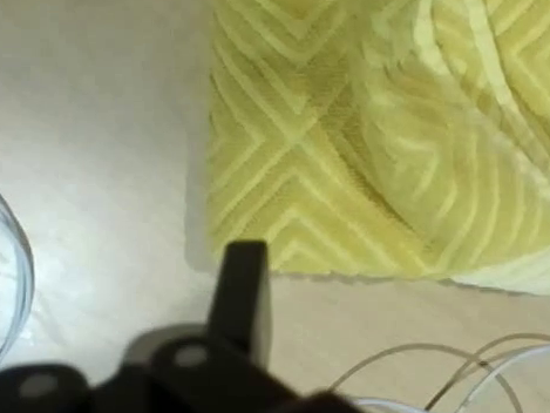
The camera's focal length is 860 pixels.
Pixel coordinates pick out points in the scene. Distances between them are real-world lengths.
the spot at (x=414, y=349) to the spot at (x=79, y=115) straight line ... 191mm.
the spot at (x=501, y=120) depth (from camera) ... 351mm.
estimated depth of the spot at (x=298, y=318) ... 406mm.
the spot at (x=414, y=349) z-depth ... 417mm.
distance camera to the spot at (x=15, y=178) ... 373mm.
